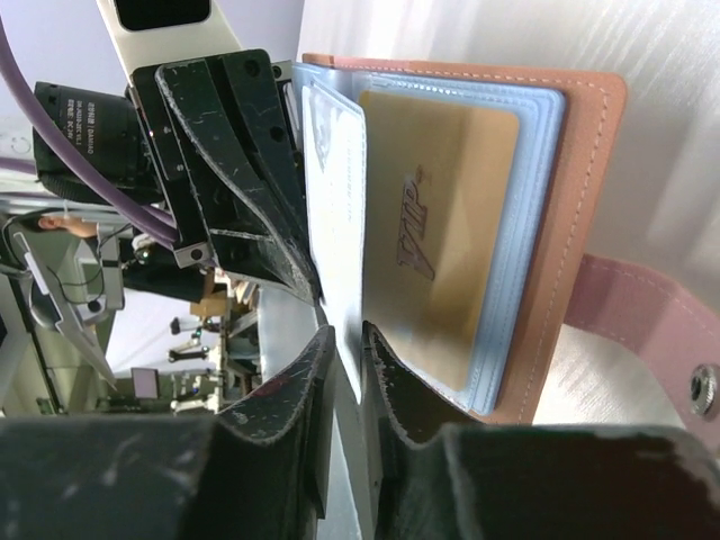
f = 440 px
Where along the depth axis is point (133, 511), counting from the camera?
2.9 centimeters
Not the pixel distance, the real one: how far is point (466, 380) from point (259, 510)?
11.5 centimeters
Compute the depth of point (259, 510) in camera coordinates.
3.9 centimeters
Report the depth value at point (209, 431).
3.3 centimeters
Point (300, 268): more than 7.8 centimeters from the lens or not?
yes
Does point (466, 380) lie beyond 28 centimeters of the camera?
no
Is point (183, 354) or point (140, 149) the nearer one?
point (140, 149)
